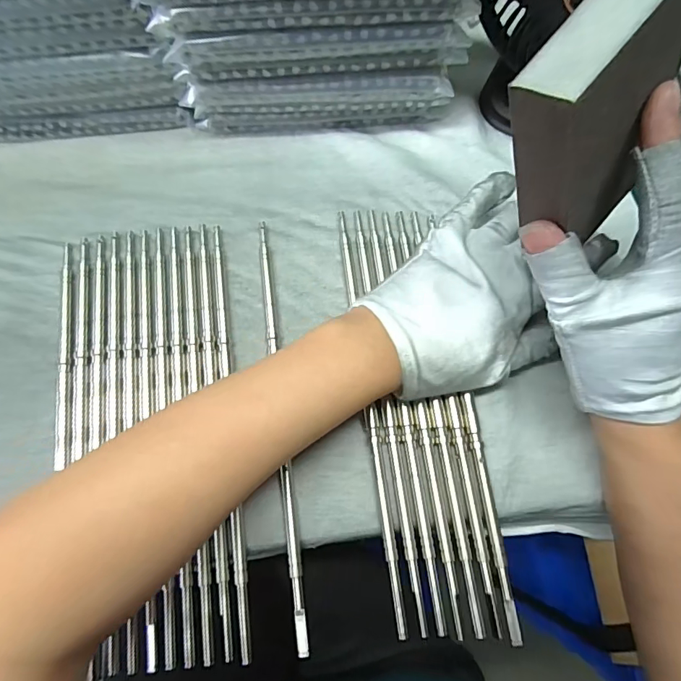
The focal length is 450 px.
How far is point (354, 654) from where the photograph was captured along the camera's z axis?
34.9cm

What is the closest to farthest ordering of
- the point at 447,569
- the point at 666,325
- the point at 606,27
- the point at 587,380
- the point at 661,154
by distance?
the point at 606,27 < the point at 661,154 < the point at 666,325 < the point at 587,380 < the point at 447,569

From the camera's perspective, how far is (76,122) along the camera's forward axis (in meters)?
0.34

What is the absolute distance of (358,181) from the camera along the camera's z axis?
0.34 m

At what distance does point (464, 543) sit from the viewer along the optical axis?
0.837ft

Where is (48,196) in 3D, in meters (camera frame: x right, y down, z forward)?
(-0.213, -0.105, 0.331)

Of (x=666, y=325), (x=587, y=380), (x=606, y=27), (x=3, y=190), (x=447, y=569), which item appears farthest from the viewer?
(x=3, y=190)

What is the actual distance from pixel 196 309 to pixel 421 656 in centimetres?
31.6

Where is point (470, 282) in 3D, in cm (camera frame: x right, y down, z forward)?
(7.3, -3.3, 25.5)

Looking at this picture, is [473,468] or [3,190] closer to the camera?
[473,468]

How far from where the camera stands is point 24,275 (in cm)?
30.8

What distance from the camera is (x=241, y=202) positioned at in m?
0.33

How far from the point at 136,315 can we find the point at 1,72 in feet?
0.58

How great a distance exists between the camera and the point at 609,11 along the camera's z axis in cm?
14.5

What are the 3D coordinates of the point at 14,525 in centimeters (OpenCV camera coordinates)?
(-12.0, 6.8, 16.7)

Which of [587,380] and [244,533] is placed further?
[244,533]

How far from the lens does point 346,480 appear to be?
0.893 feet

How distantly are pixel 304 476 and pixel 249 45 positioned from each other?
261mm

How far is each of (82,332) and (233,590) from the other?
0.604 ft

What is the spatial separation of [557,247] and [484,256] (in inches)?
3.06

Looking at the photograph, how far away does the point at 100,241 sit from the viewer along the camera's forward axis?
31.5cm

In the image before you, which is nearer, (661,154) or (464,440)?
(661,154)

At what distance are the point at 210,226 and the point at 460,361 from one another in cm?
19.7
